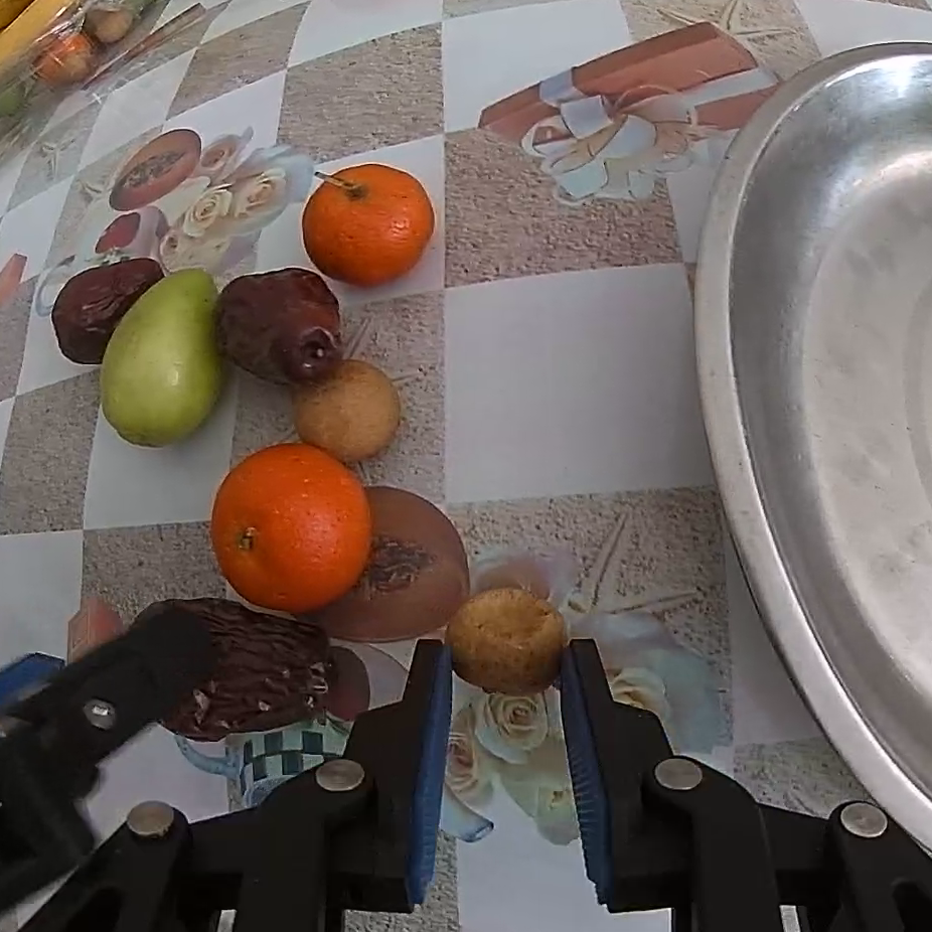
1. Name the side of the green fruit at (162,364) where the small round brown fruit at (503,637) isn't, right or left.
Left
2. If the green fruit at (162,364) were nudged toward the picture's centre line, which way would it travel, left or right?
Right
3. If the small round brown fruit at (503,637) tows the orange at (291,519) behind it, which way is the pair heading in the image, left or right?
Right
